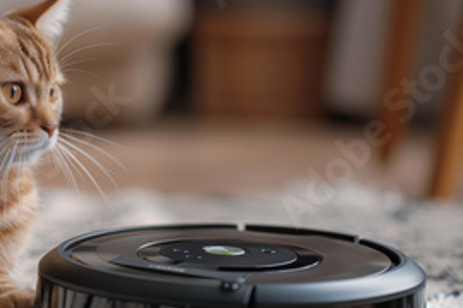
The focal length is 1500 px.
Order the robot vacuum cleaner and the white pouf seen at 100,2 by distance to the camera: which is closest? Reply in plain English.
Measured from the camera, the closer of the robot vacuum cleaner and the white pouf seen at 100,2 is the robot vacuum cleaner.
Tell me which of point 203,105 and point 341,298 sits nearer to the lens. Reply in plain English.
Between point 341,298 and point 203,105, the nearer to the camera turns out to be point 341,298.
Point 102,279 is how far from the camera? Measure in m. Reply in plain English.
The camera is separated from point 102,279 by 1.34m.
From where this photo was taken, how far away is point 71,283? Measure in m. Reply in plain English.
In camera coordinates, point 71,283 has a depth of 1.35m.
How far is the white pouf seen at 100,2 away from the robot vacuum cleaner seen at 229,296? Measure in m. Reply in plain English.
The segment joining the white pouf seen at 100,2 and the robot vacuum cleaner seen at 229,296 has a length of 1.67m.
